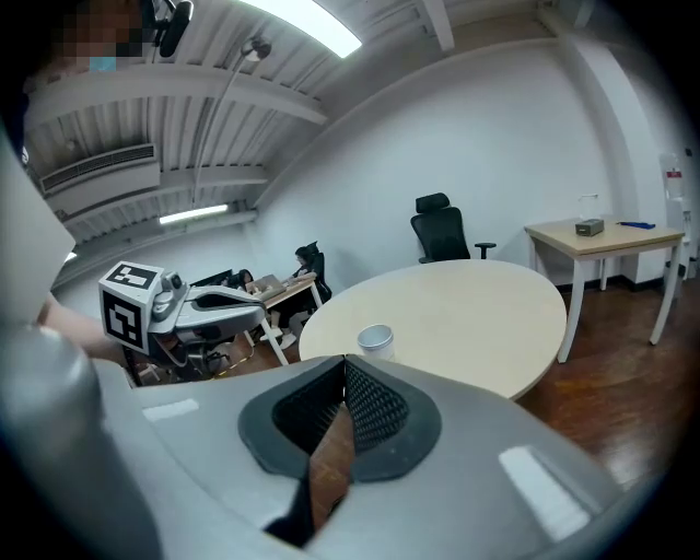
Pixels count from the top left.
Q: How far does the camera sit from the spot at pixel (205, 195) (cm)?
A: 211.5
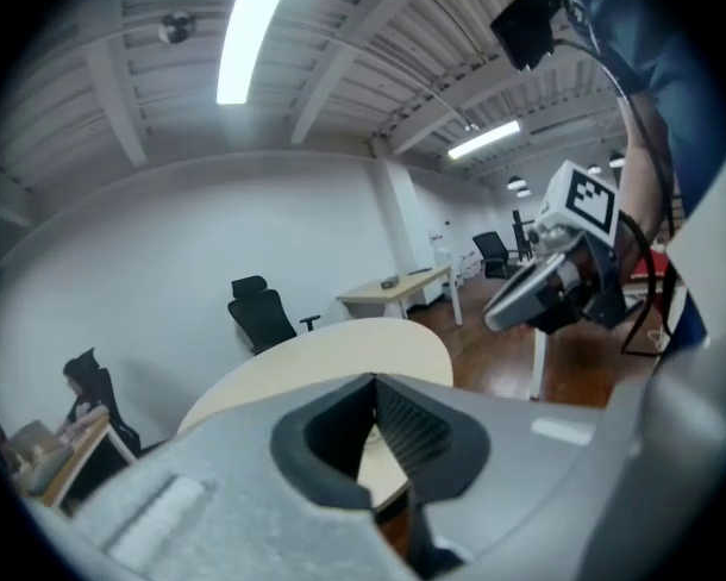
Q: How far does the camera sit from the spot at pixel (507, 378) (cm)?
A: 100.4
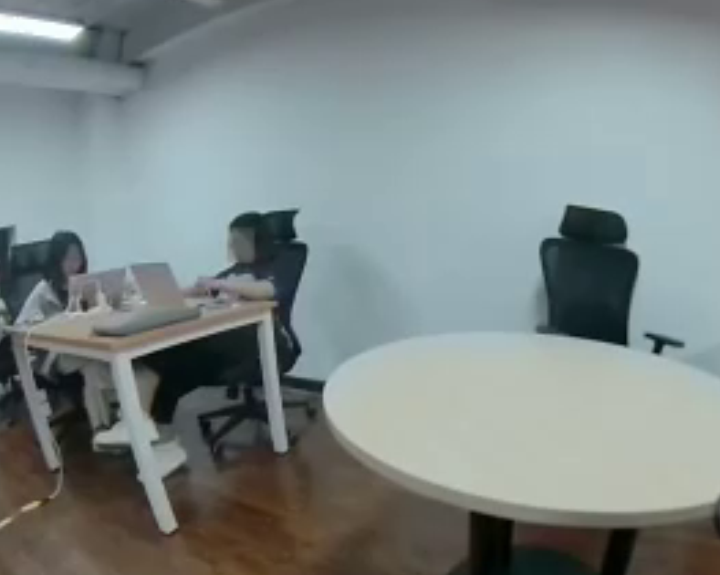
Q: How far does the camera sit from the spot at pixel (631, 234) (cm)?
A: 159.1
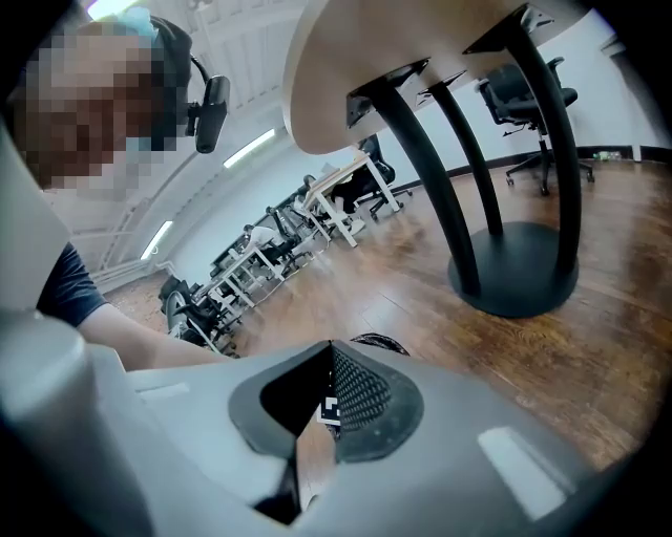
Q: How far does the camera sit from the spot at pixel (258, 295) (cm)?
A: 248.1
